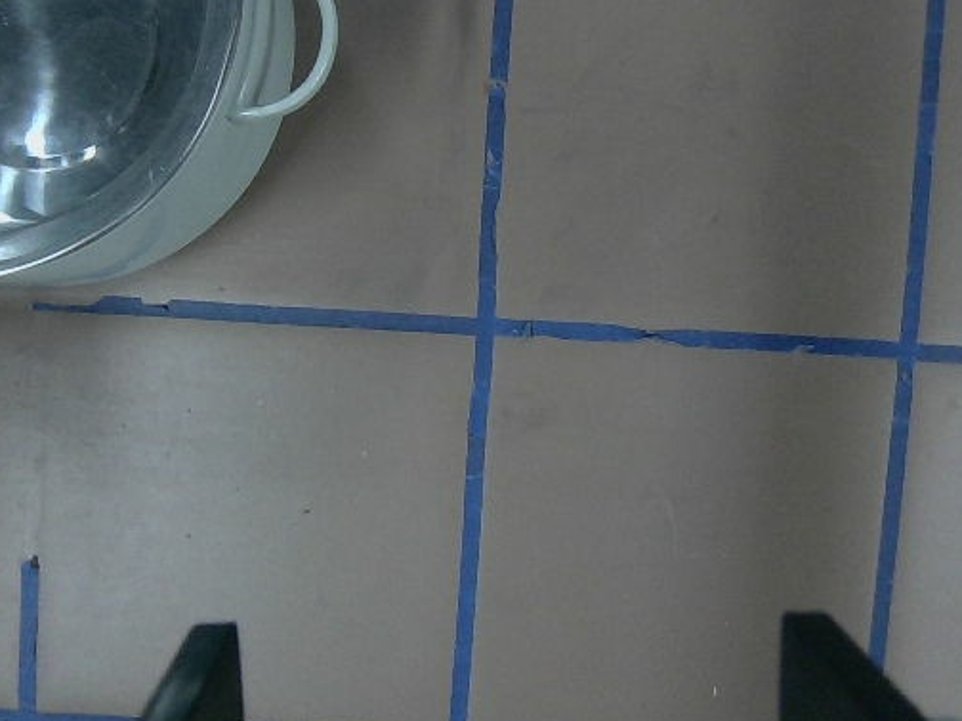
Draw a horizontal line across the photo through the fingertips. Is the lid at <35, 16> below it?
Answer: no
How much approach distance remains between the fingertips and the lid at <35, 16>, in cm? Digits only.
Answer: 25
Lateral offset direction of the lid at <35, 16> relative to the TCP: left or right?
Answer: left
